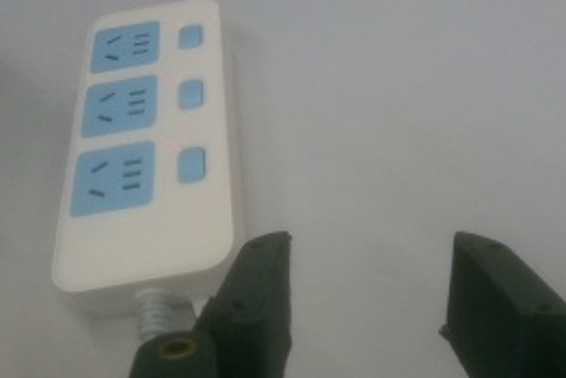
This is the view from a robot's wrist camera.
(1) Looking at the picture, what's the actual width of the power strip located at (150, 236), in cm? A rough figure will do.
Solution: 7 cm
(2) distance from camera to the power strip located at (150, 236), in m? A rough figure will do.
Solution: Close to 0.18 m.
